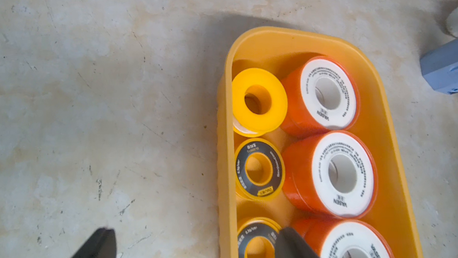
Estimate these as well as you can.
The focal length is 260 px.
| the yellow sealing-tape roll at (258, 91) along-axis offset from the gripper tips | 0.16 meters |
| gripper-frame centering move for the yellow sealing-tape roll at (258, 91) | right by 0.06 meters; down by 0.02 meters |
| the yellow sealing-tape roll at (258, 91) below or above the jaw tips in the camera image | above |
